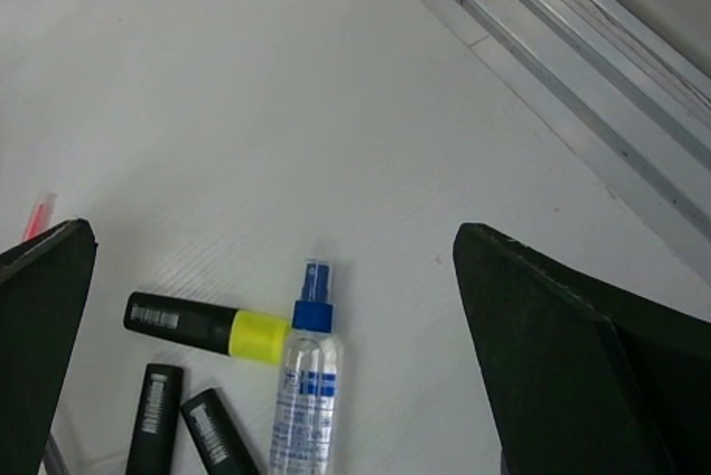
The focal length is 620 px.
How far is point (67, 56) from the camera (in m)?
0.455
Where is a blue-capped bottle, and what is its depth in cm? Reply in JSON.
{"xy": [308, 374], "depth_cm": 33.1}
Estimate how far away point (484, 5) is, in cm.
40.1
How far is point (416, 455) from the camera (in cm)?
32.8
